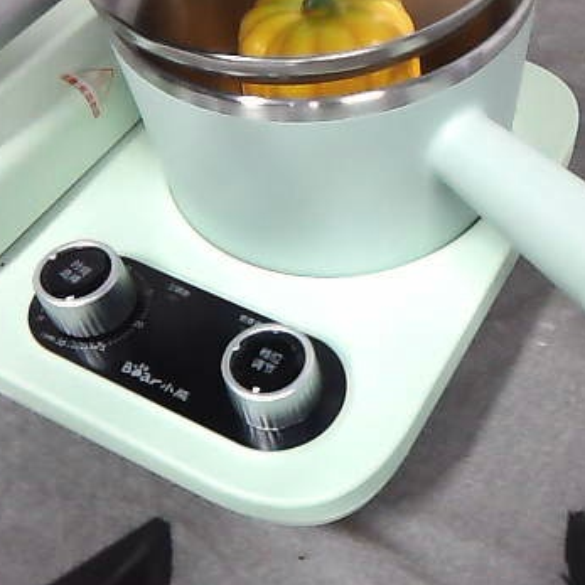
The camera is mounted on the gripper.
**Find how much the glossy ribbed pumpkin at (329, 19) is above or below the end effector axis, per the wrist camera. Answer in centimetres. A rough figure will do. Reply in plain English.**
Approximately 9 cm up.

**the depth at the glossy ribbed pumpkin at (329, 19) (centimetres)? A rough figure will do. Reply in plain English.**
It's about 31 cm away.

